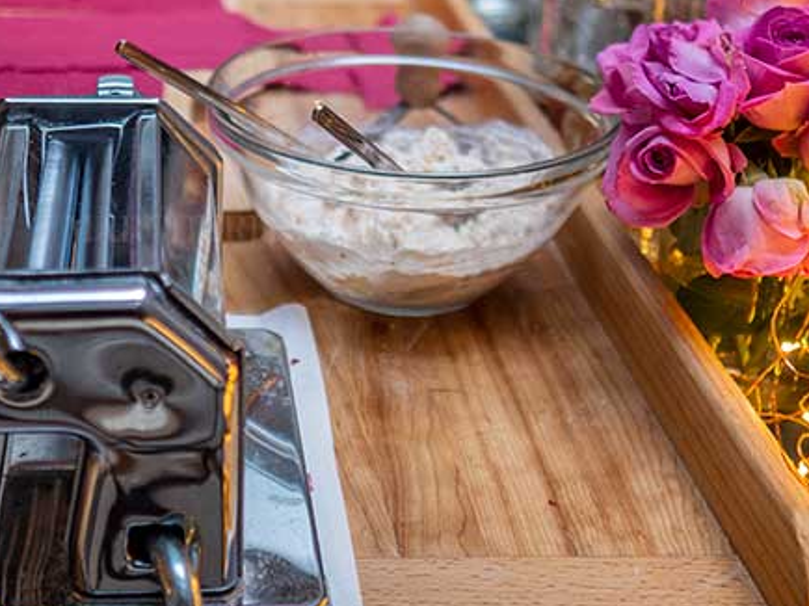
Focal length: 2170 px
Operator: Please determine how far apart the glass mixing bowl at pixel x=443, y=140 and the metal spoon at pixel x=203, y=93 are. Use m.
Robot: 0.18 m
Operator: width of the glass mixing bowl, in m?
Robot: 0.22 m
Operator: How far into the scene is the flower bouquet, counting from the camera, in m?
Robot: 1.17 m
